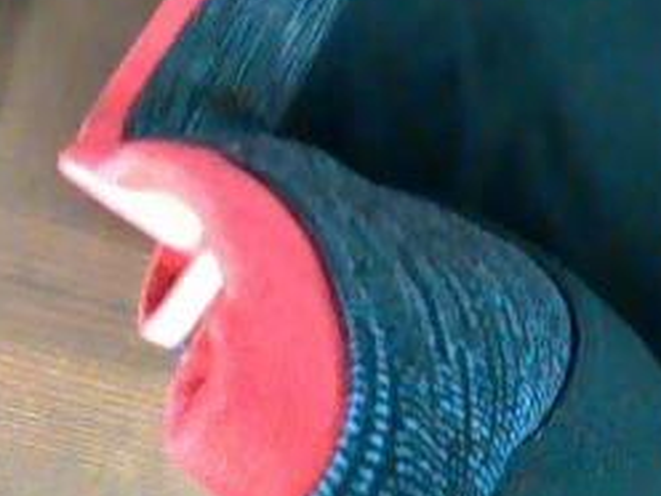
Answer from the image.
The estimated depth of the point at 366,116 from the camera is 28cm.
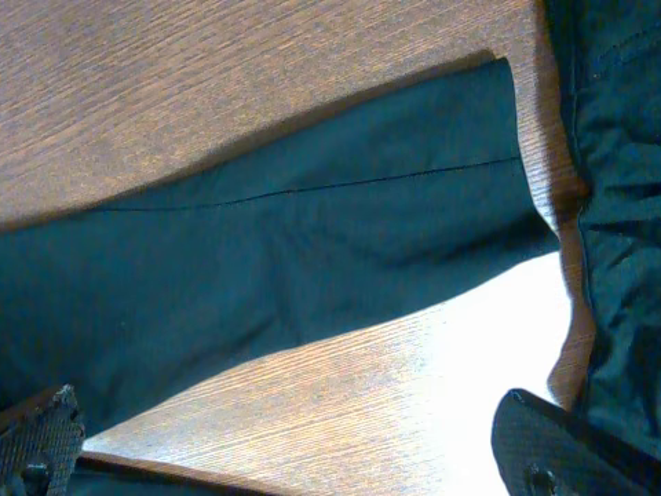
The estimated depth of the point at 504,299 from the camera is 30cm.
